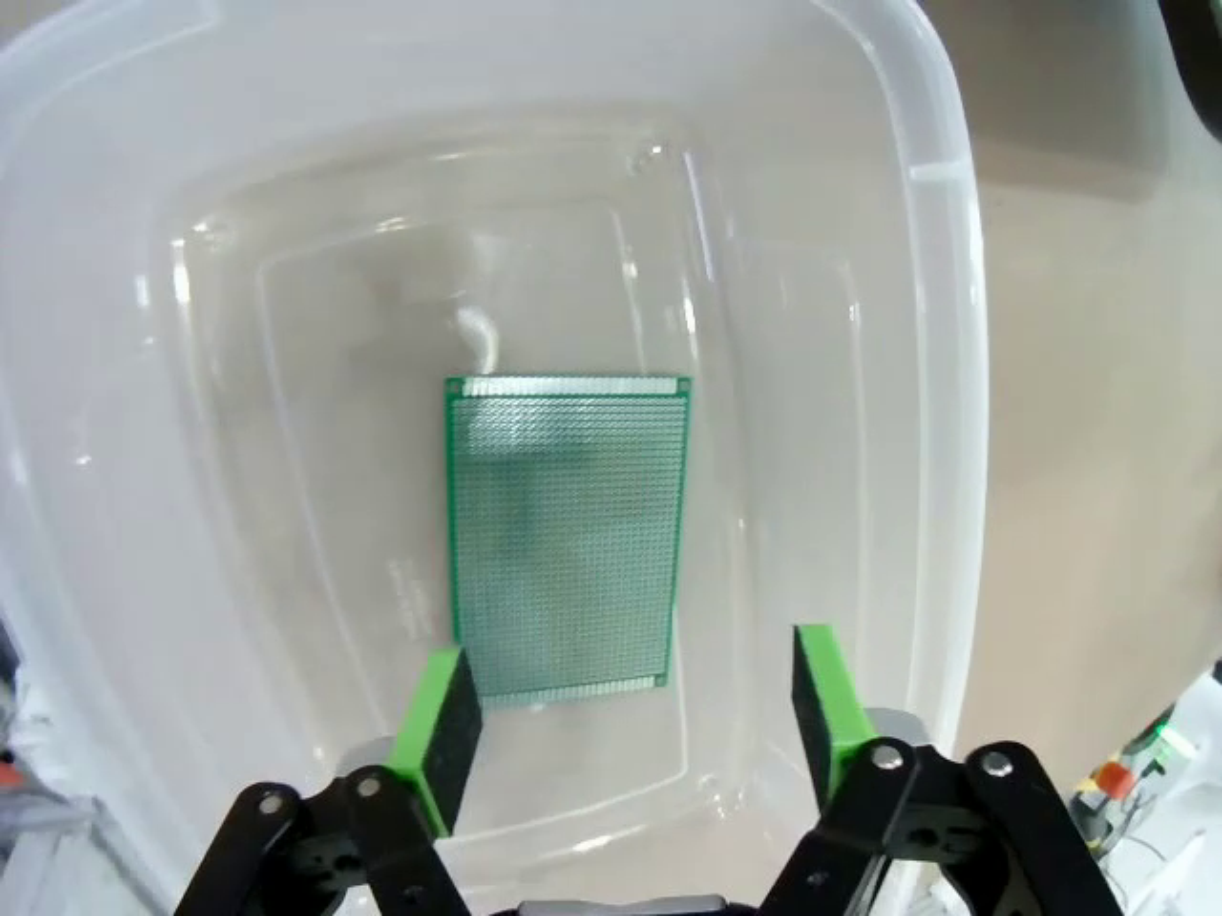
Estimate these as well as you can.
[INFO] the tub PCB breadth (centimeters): 8.1
